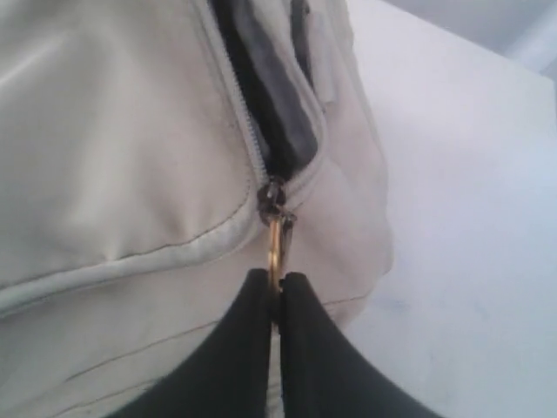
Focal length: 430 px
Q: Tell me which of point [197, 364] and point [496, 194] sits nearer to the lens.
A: That's point [197, 364].
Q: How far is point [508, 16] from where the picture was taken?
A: Close to 597 mm.
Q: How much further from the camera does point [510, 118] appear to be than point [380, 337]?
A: About 154 mm.
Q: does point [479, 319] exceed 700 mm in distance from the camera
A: no
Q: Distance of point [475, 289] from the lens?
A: Depth: 392 mm.
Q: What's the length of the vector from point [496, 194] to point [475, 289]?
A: Roughly 112 mm.
